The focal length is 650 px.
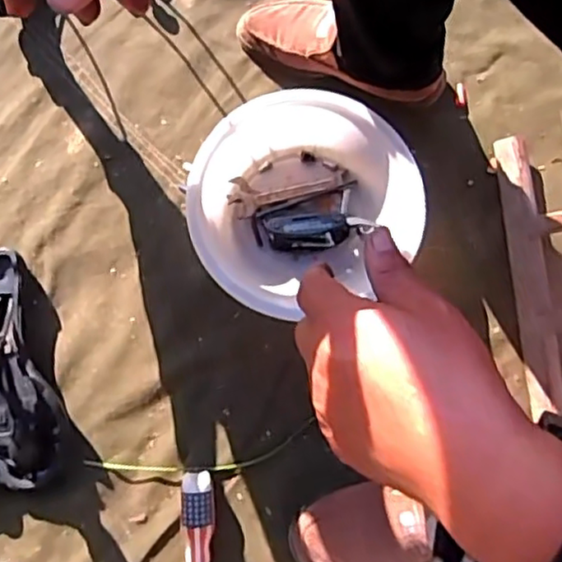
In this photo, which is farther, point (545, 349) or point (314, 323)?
point (545, 349)

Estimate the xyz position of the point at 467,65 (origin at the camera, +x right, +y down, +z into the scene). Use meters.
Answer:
(0.236, -0.274, 0.797)

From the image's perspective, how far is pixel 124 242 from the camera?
745 mm

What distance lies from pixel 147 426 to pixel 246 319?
0.514 feet

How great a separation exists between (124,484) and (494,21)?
2.327 feet

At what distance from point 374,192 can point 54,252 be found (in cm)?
37.6

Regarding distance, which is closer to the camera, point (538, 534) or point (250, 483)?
point (538, 534)

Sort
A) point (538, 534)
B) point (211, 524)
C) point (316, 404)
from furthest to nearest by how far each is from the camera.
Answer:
point (211, 524), point (316, 404), point (538, 534)

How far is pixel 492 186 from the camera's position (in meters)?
0.78

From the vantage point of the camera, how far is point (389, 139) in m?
0.70

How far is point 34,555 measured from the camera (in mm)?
686

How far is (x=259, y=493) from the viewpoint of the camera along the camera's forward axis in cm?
71.8

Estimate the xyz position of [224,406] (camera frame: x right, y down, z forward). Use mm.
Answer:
(-64, 134, 733)

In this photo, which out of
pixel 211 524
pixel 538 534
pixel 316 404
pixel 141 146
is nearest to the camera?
pixel 538 534

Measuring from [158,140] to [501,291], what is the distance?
17.41 inches

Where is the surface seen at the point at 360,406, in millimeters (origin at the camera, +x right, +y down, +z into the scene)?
(36, 56, 310)

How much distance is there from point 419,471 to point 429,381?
3.9 centimetres

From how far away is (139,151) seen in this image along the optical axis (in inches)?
30.08

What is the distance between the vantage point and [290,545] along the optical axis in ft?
2.31

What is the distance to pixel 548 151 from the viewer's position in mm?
792

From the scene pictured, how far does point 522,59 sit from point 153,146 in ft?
1.56

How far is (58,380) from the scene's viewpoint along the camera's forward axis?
72.0cm

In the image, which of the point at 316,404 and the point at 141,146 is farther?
the point at 141,146
